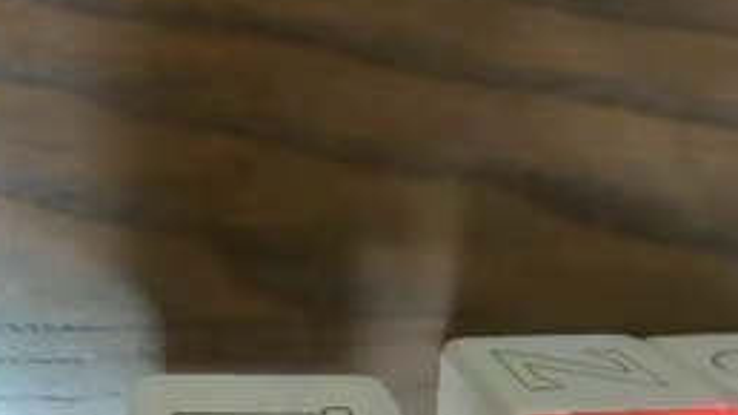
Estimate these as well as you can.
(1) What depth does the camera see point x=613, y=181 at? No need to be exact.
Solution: 14 cm
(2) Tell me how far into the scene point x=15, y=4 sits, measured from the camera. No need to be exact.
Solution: 12 cm
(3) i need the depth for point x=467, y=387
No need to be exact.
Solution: 12 cm
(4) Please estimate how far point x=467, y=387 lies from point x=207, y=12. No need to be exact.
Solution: 6 cm
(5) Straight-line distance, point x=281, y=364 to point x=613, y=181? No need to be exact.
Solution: 5 cm
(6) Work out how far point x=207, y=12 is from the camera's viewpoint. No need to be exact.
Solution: 12 cm
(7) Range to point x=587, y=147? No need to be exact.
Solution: 14 cm
